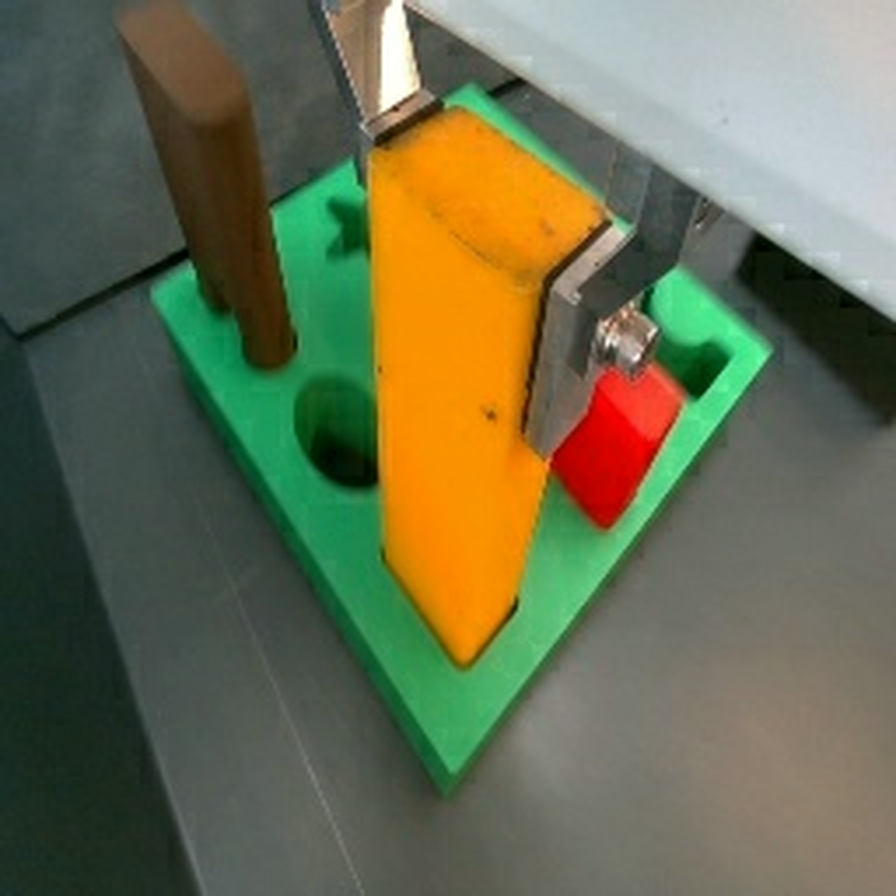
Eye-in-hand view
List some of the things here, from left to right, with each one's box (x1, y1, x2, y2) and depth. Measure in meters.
- brown block: [119, 0, 294, 368], 0.164 m
- green shape sorter board: [154, 161, 770, 794], 0.229 m
- red block: [553, 364, 686, 528], 0.207 m

